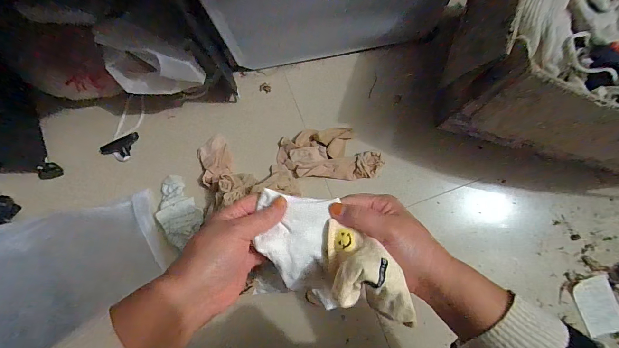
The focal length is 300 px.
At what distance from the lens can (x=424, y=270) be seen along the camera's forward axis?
0.262m

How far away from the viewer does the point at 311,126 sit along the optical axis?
0.545 metres

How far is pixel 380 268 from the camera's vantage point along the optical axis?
253mm

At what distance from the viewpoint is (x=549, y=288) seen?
1.625ft

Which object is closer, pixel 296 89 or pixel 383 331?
pixel 383 331

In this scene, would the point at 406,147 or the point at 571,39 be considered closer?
the point at 571,39

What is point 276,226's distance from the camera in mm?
290

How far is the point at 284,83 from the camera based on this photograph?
1.857 feet

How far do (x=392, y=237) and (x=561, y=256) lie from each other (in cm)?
42.0

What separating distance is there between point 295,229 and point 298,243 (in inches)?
0.54

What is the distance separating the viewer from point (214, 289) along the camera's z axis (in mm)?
242

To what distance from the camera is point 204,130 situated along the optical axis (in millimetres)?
560

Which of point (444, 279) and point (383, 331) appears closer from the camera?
point (444, 279)

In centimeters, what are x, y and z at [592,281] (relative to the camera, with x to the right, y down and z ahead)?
(48.5, 18.5, 51.9)

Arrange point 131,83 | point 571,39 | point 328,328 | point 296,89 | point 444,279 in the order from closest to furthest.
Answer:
point 444,279 → point 571,39 → point 131,83 → point 328,328 → point 296,89

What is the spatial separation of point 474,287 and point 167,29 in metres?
0.564

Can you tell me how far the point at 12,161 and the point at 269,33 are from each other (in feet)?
1.802

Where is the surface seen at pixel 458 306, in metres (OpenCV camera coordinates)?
(0.127, 0.113, 0.257)

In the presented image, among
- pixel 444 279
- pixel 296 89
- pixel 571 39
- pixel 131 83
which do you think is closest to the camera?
pixel 444 279

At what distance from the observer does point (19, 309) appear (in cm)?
44.7

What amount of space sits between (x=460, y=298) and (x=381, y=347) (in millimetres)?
294

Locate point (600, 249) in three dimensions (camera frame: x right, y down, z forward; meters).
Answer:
(0.480, 0.124, 0.499)

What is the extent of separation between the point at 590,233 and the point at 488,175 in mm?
183
